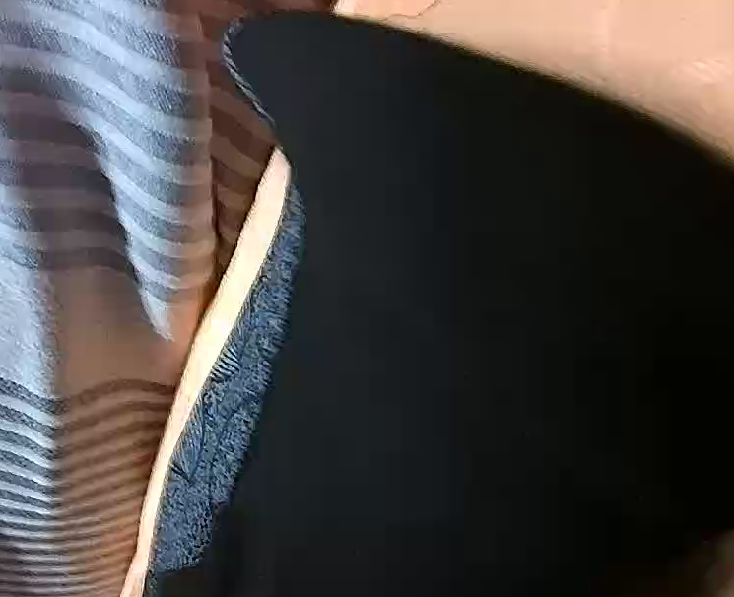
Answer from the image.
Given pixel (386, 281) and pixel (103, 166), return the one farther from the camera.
It's pixel (103, 166).

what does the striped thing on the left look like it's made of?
it looks like it's made of soft woven fabric.

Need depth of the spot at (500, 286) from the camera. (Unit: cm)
It's 10.0 centimeters away.

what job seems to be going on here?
it may be something to do with handling cloth, but the view is too close and blocked to tell for sure.

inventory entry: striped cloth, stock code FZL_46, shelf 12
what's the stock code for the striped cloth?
the stock code is FZL_46.

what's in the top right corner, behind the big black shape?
a plain peach-coloured surface

